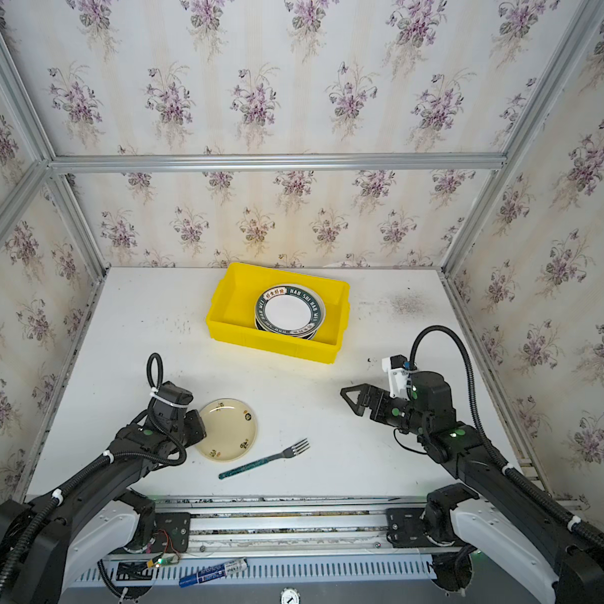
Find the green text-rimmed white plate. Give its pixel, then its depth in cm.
(298, 311), 105.1 cm
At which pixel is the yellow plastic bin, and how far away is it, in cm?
(230, 318), 111.9 cm
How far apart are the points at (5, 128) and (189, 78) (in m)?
0.431
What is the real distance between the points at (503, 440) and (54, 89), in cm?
138.1
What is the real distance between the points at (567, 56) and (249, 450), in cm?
110.7
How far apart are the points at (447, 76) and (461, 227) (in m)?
0.467
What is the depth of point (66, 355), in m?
1.066
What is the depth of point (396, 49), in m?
0.833
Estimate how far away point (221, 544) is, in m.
0.732
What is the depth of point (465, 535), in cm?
62.1
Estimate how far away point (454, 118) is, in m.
0.937
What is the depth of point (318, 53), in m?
0.843
